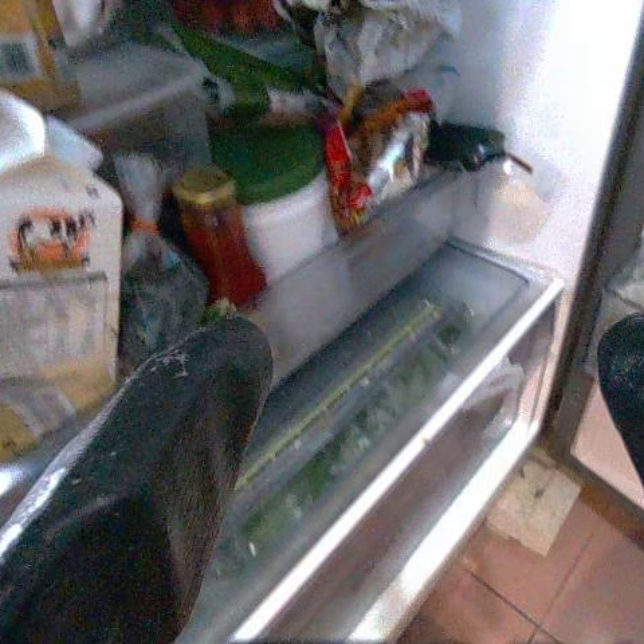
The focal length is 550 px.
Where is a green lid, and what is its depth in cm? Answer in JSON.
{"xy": [271, 161], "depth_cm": 39.2}
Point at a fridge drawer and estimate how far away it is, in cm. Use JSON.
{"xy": [358, 425], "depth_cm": 46.6}
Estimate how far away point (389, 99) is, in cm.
44.7
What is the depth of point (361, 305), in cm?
52.1
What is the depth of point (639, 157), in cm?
42.9
